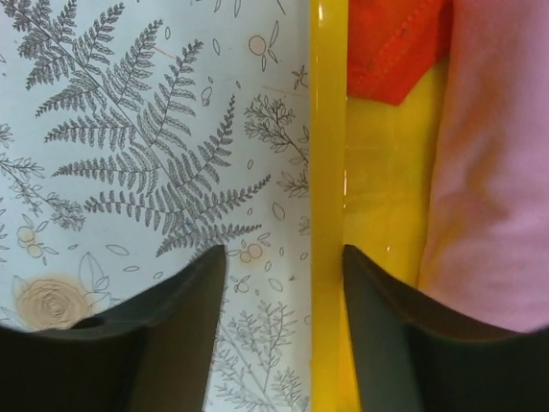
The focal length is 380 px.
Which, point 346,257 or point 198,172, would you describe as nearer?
point 346,257

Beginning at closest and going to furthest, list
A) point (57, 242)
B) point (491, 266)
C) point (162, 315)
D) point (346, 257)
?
point (162, 315), point (346, 257), point (491, 266), point (57, 242)

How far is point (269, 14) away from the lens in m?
0.169

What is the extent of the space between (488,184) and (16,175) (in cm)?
22.4

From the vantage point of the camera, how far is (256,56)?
176 millimetres

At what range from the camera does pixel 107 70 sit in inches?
7.03

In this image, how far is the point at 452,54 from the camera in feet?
0.513

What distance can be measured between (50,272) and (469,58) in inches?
9.33

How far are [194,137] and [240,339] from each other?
12.5 cm

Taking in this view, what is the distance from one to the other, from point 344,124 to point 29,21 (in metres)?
0.153

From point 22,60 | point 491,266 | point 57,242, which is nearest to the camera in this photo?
point 491,266

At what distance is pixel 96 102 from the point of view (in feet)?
0.603

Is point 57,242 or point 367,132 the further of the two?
point 57,242

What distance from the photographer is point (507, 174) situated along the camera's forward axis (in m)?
0.138

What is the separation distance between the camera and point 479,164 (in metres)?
0.149

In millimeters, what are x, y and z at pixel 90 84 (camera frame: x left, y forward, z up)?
(88, 181, 58)

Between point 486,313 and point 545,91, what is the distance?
0.298ft

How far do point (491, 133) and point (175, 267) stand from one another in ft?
0.558

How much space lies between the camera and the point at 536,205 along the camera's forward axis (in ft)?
0.444

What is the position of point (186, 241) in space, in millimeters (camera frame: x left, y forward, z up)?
(48, 209, -20)

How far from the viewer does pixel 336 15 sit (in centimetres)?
11.3

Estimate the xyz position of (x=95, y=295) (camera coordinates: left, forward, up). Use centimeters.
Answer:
(10.4, 22.2, -5.2)

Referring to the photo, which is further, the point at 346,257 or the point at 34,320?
the point at 34,320
